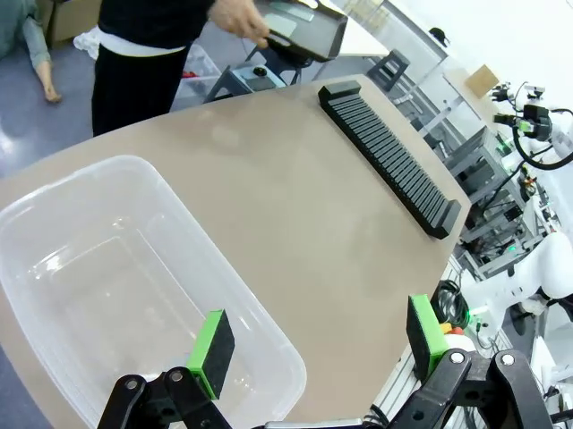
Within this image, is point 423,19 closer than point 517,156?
No

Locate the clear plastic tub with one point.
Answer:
(116, 267)

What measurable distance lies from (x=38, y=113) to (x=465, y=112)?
4.101m

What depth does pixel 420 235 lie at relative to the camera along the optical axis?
73.9 centimetres

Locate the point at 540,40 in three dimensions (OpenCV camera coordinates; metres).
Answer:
(2.809, -1.981, 2.375)

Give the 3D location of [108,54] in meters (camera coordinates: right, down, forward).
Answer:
(-0.400, -0.370, 0.588)

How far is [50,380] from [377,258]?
0.579m

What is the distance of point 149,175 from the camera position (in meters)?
0.341

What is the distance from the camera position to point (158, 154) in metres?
0.483

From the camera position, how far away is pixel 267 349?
0.342 meters

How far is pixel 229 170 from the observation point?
54.2 cm

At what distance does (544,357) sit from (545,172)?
169.8 cm

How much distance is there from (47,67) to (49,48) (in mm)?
368

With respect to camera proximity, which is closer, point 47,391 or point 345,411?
point 47,391

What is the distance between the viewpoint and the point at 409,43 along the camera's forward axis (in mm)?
3347

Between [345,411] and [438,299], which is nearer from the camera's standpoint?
[345,411]

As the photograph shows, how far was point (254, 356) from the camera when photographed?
0.366m

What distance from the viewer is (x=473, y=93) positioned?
2262 millimetres
